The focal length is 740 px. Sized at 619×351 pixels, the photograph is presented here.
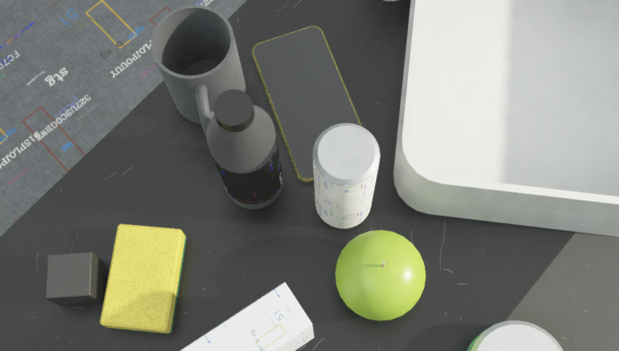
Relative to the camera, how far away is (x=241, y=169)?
0.603 metres

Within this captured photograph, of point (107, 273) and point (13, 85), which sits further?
point (13, 85)

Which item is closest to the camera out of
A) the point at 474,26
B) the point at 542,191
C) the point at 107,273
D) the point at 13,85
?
the point at 542,191

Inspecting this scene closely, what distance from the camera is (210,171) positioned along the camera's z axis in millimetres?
722

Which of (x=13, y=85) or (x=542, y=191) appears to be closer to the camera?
(x=542, y=191)

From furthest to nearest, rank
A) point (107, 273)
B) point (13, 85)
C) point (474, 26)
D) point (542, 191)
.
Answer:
point (13, 85), point (474, 26), point (107, 273), point (542, 191)

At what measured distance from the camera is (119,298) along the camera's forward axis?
0.657m

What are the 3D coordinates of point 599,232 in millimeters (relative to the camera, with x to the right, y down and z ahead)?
(269, 53, 688)

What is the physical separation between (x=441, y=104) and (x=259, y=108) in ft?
0.713

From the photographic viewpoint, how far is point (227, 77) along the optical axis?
2.202 ft

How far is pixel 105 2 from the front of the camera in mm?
1781

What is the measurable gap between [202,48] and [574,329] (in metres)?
0.439

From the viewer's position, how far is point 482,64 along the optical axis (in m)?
0.750

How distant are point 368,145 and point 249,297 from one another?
0.195 meters

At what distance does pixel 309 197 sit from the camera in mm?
711

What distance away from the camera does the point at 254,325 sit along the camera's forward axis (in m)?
0.585

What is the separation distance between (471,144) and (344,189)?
19.2cm

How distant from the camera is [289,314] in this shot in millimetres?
588

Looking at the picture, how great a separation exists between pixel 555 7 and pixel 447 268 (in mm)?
301

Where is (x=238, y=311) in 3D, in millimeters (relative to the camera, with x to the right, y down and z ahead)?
(-65, 123, 677)

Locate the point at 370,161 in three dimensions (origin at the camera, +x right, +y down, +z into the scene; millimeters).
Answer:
(48, -11, 579)

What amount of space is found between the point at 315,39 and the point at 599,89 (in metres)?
0.288
